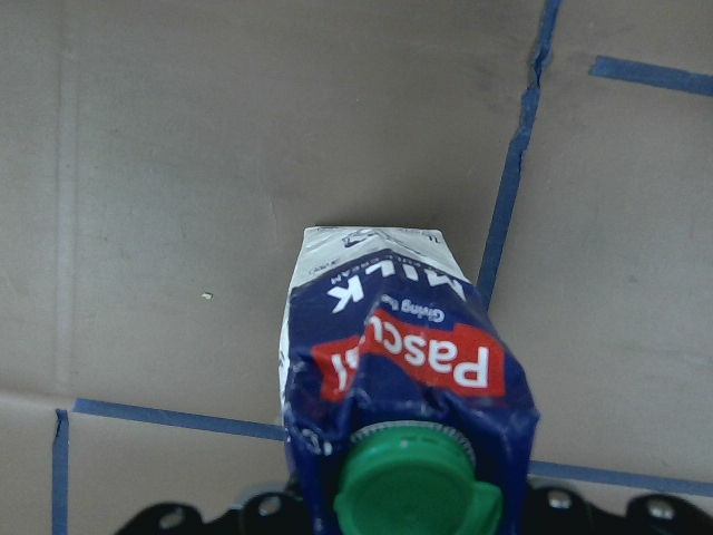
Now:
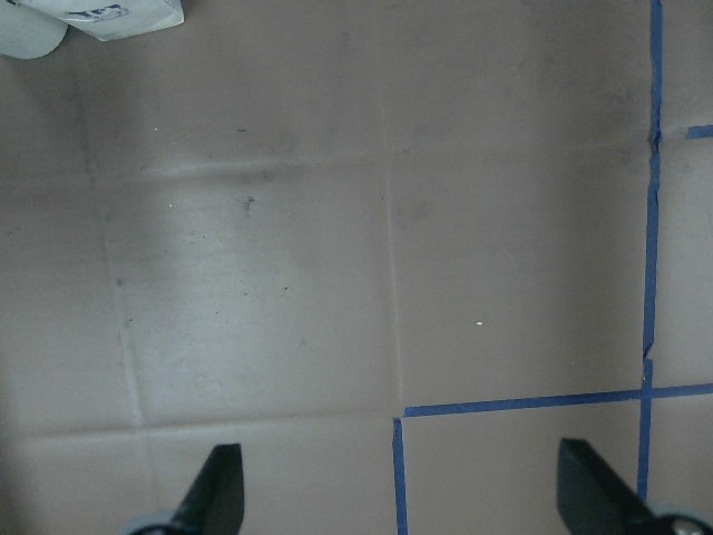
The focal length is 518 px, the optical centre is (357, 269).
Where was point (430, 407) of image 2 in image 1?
[115, 405]
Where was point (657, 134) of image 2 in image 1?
[543, 52]
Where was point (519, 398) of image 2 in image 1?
[253, 422]
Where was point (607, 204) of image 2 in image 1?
[440, 153]
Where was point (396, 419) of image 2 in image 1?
[61, 412]
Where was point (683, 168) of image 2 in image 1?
[572, 124]
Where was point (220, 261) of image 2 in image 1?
out of view
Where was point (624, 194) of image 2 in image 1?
[470, 143]
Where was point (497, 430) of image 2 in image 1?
[213, 461]
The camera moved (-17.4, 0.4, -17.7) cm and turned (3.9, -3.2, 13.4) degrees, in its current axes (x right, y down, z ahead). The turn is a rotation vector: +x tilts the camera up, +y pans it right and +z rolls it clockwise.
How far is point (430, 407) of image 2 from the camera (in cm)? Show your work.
Match in image 1: (115, 405)
Lens distortion: small
With the camera's turn undone = (115, 405) rotated by (-3.9, 3.2, -13.4) degrees = (186, 489)
Disparity in x = 186 - 430 = -244 px
Pixels from centre = 186 - 357 = -171 px
Depth = (focal length * move right - pixels from centre * move ahead) / disparity = (518 * (-17.4) - (-171) * (-17.7)) / (-244) = (-9013.2 - 3026.7) / (-244) = -12039.9 / (-244) = 49.3 cm
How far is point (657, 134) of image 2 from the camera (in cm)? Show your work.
Match in image 1: (543, 52)
Lens distortion: small
With the camera's turn undone = (543, 52) rotated by (-3.9, 3.2, -13.4) degrees = (519, 49)
Disparity in x = 519 - 657 = -138 px
Pixels from centre = 519 - 357 = 162 px
Depth = (focal length * move right - pixels from centre * move ahead) / disparity = (518 * (-17.4) - 162 * (-17.7)) / (-138) = (-9013.2 - (-2867.4)) / (-138) = -6145.8 / (-138) = 44.5 cm
